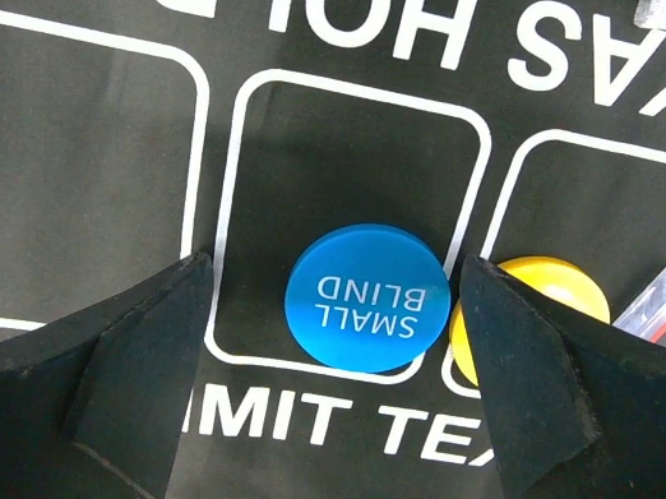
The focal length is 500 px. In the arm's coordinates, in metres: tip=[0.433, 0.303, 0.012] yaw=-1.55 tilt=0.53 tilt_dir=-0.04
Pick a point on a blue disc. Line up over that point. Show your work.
Blue disc: pixel (368, 300)
Going straight down, the gripper lands at: (337, 265)
Gap right in the image ≈ 0.010 m
Gap up in the image ≈ -0.010 m
Image right, in the arm's axes = (cos(yaw), sin(yaw)) = (cos(-1.55), sin(-1.55)) = (0.021, -1.000)
Image up, in the arm's axes = (-sin(yaw), cos(yaw)) = (1.000, 0.021)
Move = gap right × image right + gap up × image up = 0.010 × (0.021, -1.000) + (-0.010) × (1.000, 0.021) = (-0.010, -0.010) m
Target = tip + move = (0.433, 0.303) + (-0.010, -0.010) = (0.423, 0.293) m
Length of the move = √((-0.010)² + (-0.010)²) = 0.014 m
Lined up before moving (within 0.02 m)? 0.014 < 0.02, so yes
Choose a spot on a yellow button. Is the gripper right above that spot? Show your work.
Yellow button: pixel (558, 280)
Going straight down, the gripper lands at: (337, 265)
Gap right in the image ≈ 0.067 m
Gap up in the image ≈ -0.003 m
Image right, in the arm's axes = (cos(yaw), sin(yaw)) = (cos(-1.55), sin(-1.55)) = (0.021, -1.000)
Image up, in the arm's axes = (-sin(yaw), cos(yaw)) = (1.000, 0.021)
Move = gap right × image right + gap up × image up = 0.067 × (0.021, -1.000) + (-0.003) × (1.000, 0.021) = (-0.002, -0.067) m
Target = tip + move = (0.433, 0.303) + (-0.002, -0.067) = (0.431, 0.236) m
Length of the move = √((-0.002)² + (-0.067)²) = 0.067 m
Lined up (within 0.02 m)? 0.067 ≥ 0.02, so no
